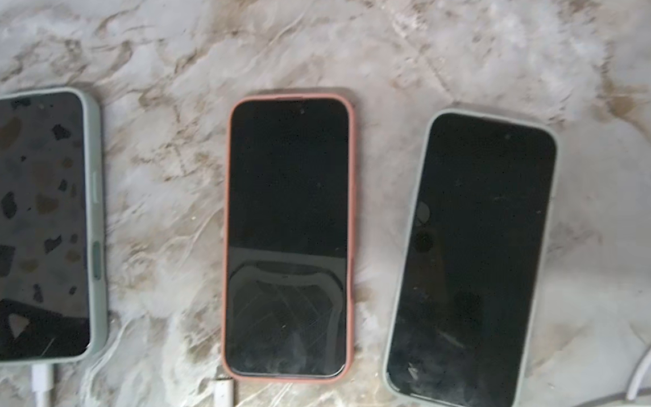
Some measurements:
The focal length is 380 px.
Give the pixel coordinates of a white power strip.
I'd need a view that shows the white power strip, and this one doesn't.

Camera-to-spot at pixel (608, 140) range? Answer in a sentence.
It's about 191 mm away.

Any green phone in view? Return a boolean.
True

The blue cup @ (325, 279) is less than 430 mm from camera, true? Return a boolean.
I can't see the blue cup here.

